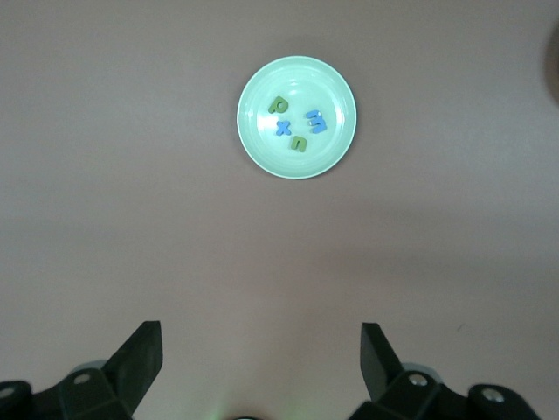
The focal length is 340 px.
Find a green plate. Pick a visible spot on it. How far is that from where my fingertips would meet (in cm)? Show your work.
Where the fingertips would meet: pixel (261, 342), depth ≈ 16.4 cm
Green plate: pixel (306, 82), depth ≈ 57.3 cm
Forward = object depth - fingertip depth = 57.3 - 16.4 = 40.9 cm
Right of the fingertips ≈ 5.1 cm
Down from the fingertips ≈ -28.4 cm
Total distance = sqrt(forward^2 + right^2 + down^2) = sqrt(40.9^2 + 5.1^2 + (-28.4)^2) = 50.1 cm
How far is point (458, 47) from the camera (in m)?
0.557
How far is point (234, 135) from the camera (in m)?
0.601
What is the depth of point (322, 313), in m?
0.645
